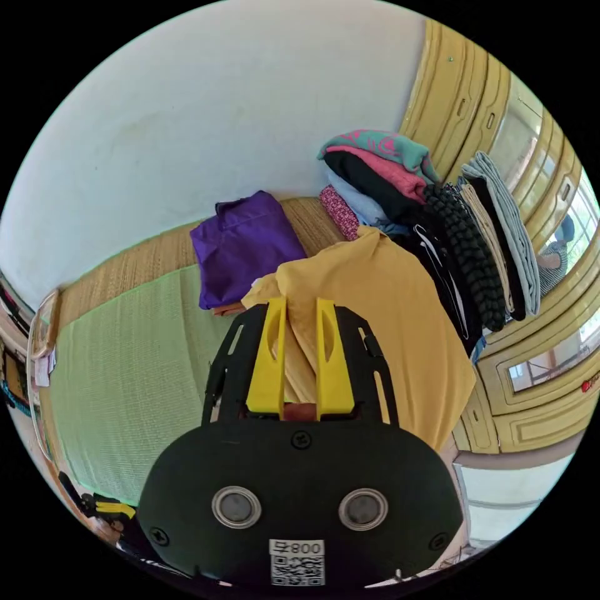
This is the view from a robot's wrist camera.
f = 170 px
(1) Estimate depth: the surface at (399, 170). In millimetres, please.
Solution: I'd say 446 mm.
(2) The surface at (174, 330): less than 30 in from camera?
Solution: Yes
